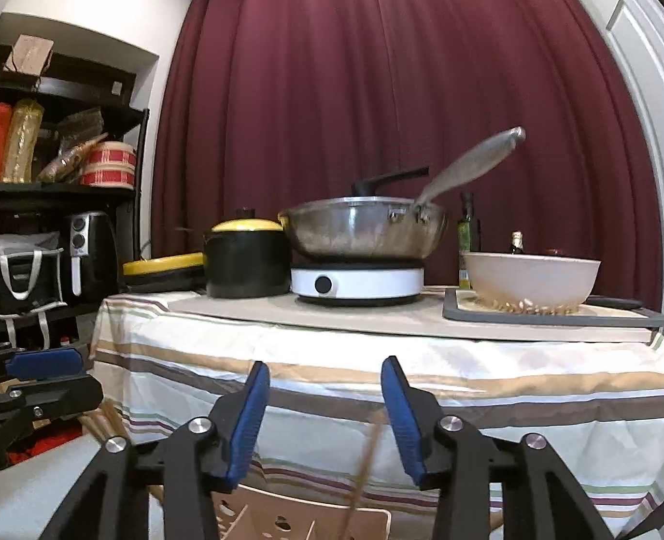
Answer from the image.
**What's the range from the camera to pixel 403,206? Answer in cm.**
41.1

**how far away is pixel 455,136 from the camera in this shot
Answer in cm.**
73.7

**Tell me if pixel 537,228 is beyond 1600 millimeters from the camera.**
No.

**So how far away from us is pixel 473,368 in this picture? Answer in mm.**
288

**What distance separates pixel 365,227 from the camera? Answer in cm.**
43.0

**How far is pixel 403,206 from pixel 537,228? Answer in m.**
0.541

